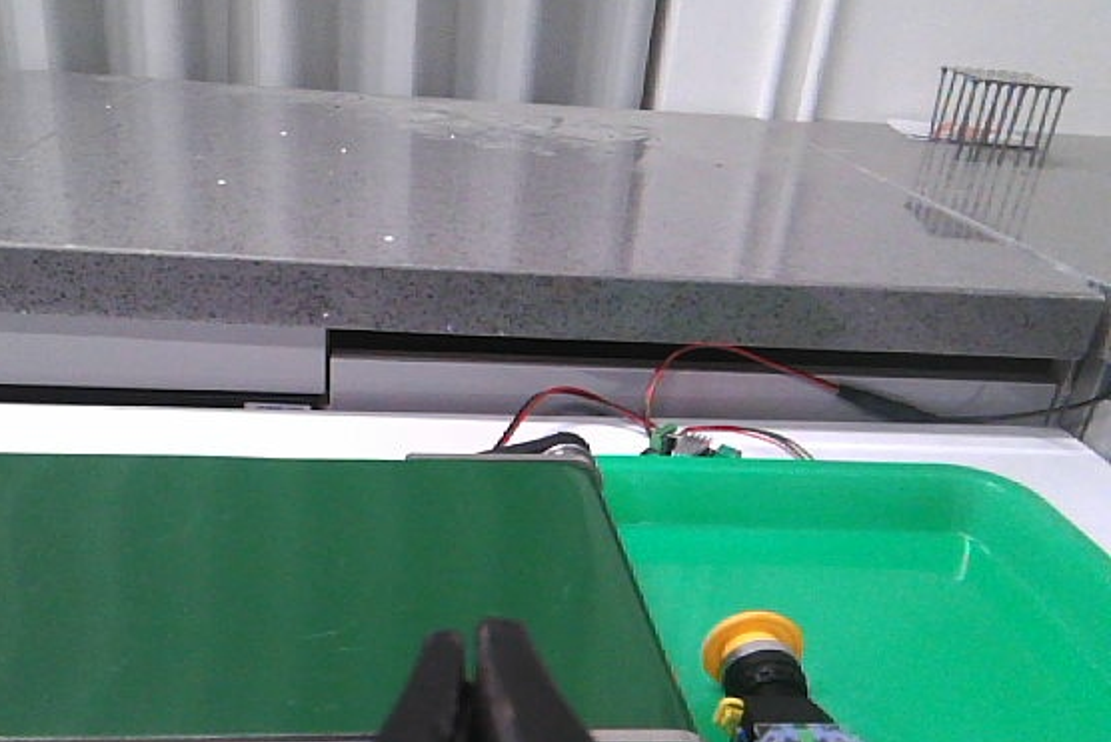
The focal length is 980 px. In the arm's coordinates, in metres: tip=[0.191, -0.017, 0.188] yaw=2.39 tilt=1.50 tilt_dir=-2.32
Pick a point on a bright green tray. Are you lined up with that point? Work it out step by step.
Bright green tray: pixel (952, 639)
Where the gripper would land if lowered vertically: below the picture
Error right in the picture ≈ 0.203 m
Error up in the picture ≈ 0.257 m
Picture right, in the arm's axes = (cos(yaw), sin(yaw)) = (cos(2.39), sin(2.39)) = (-0.731, 0.683)
Picture up, in the arm's axes = (-sin(yaw), cos(yaw)) = (-0.683, -0.731)
Move = error right * picture right + error up * picture up = 0.203 * (-0.731, 0.683) + 0.257 * (-0.683, -0.731) = (-0.324, -0.049) m
New position = tip + move = (0.191, -0.017) + (-0.324, -0.049) = (-0.133, -0.066) m
Distance to move = sqrt((-0.324)^2 + (-0.049)^2) = 0.328 m
Lined up (within 0.02 m)? 0.328 >= 0.02, so no
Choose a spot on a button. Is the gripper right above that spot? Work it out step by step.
Button: pixel (780, 729)
Where the gripper would land if lowered vertically: below the picture
Error right in the picture ≈ 0.100 m
Error up in the picture ≈ 0.164 m
Picture right, in the arm's axes = (cos(yaw), sin(yaw)) = (cos(2.39), sin(2.39)) = (-0.731, 0.683)
Picture up, in the arm's axes = (-sin(yaw), cos(yaw)) = (-0.683, -0.731)
Move = error right * picture right + error up * picture up = 0.100 * (-0.731, 0.683) + 0.164 * (-0.683, -0.731) = (-0.185, -0.052) m
New position = tip + move = (0.191, -0.017) + (-0.185, -0.052) = (0.006, -0.069) m
Distance to move = sqrt((-0.185)^2 + (-0.052)^2) = 0.192 m
Lined up (within 0.02 m)? 0.192 >= 0.02, so no
